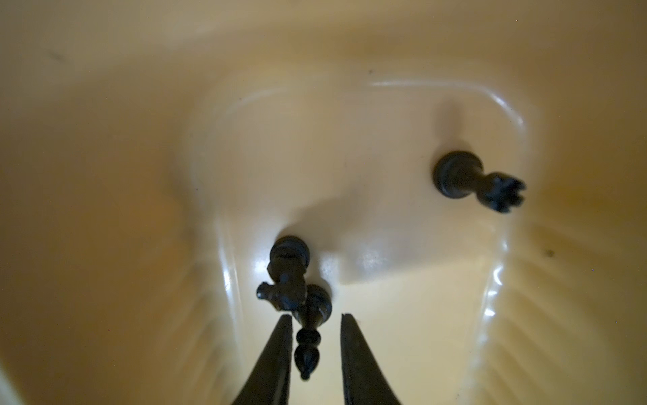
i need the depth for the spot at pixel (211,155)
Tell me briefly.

The spot at pixel (211,155) sits 9.0 cm from the camera.

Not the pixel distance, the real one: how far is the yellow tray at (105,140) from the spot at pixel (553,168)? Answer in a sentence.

From the yellow tray at (105,140) to the spot at pixel (553,168) it is 14.2 cm.

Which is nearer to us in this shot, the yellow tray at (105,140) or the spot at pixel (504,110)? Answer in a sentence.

When the yellow tray at (105,140) and the spot at pixel (504,110) are compared by distance to the camera, the closer is the yellow tray at (105,140).

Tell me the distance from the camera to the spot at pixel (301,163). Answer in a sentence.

In this image, the depth of the spot at pixel (301,163) is roughly 9.2 cm.

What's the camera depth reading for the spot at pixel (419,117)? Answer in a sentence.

In this image, the depth of the spot at pixel (419,117) is roughly 8.6 cm.

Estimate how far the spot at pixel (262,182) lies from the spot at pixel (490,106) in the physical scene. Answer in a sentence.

The direct distance between the spot at pixel (490,106) and the spot at pixel (262,182) works out to 9.1 cm.

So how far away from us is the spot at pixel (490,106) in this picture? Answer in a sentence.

Along the camera's viewing axis, the spot at pixel (490,106) is 8.4 cm out.

